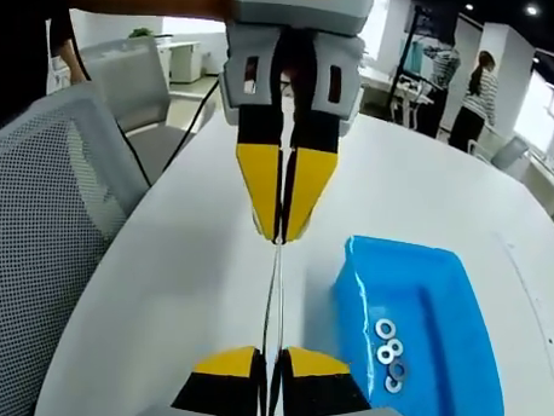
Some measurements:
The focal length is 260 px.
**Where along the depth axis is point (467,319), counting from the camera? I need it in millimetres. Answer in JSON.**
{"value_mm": 156}

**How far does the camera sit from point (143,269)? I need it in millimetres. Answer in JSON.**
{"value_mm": 200}

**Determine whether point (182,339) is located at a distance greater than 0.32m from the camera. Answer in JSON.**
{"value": false}

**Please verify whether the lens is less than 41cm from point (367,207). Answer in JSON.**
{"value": true}

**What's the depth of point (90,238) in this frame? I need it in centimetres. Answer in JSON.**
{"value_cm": 22}

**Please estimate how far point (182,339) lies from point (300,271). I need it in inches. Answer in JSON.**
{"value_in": 5}

